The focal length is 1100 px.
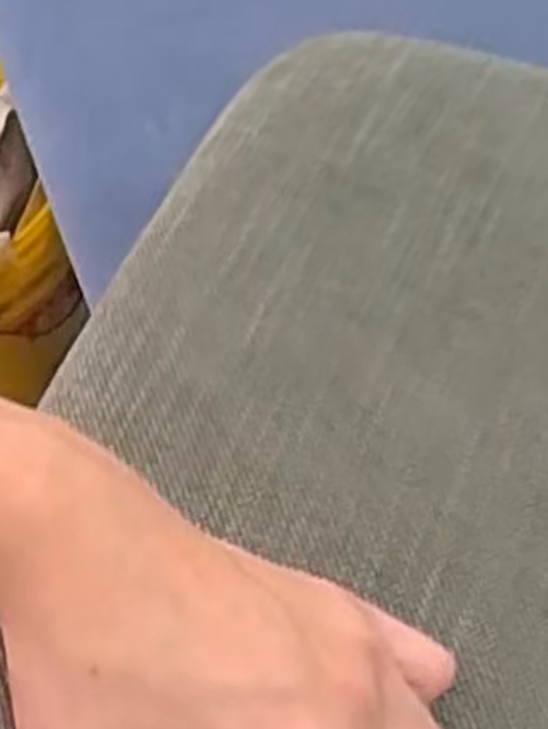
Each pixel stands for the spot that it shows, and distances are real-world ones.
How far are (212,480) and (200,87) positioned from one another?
0.250m

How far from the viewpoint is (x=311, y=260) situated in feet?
1.286

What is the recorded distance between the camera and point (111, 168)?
0.520m

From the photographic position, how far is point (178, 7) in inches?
21.80

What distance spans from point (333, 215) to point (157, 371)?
8.9 centimetres

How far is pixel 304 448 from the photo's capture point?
1.157 ft

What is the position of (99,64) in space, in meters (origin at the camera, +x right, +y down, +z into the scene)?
(-0.083, -0.143, 0.540)

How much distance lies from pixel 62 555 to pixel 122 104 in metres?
0.317

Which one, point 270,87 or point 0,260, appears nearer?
point 270,87

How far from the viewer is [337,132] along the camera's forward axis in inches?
16.57

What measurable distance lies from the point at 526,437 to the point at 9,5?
1.175ft

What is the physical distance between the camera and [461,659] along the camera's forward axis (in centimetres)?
32.2

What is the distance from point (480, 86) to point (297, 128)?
0.260 feet

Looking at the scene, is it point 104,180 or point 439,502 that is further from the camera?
point 104,180

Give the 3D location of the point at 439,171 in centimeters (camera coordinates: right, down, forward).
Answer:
(6.2, -7.1, 41.6)

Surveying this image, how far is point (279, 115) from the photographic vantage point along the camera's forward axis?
429 millimetres

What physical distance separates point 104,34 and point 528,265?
0.262 metres

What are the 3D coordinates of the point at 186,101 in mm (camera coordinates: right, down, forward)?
(-41, -123, 528)

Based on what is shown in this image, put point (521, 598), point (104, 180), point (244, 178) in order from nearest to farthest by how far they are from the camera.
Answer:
point (521, 598) → point (244, 178) → point (104, 180)

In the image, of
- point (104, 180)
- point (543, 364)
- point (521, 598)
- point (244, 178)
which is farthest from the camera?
point (104, 180)

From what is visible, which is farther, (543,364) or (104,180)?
(104,180)

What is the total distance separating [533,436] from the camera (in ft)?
1.177

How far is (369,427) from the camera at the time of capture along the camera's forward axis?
0.358m
